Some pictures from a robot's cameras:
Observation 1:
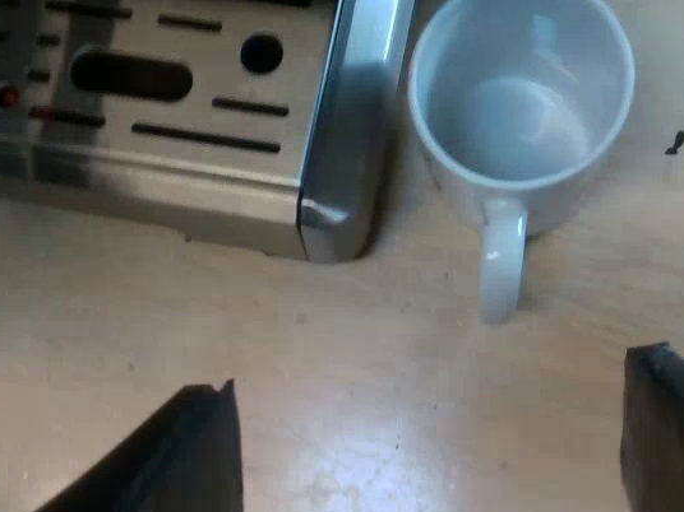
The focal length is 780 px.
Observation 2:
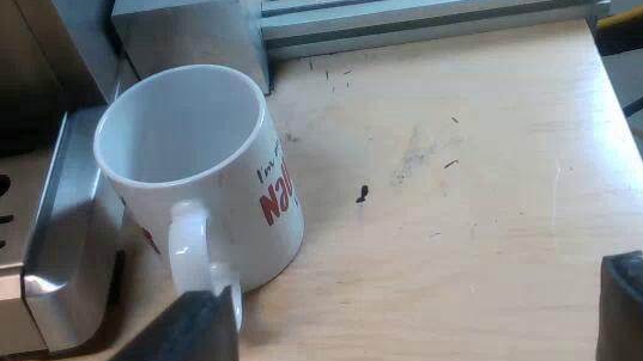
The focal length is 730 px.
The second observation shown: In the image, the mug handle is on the left.
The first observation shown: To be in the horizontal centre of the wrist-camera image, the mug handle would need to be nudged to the left.
